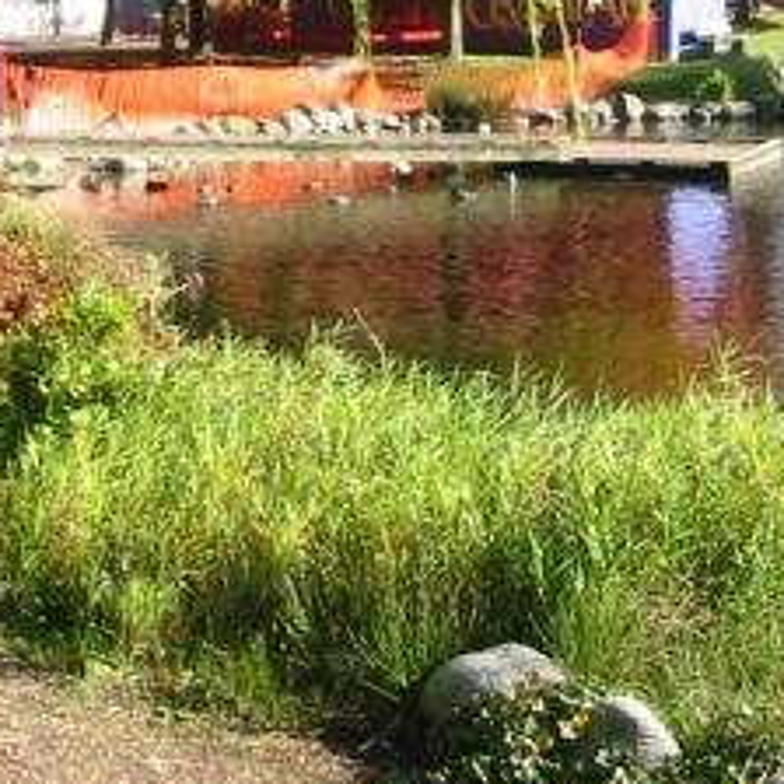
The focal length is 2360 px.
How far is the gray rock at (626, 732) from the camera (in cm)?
759.8
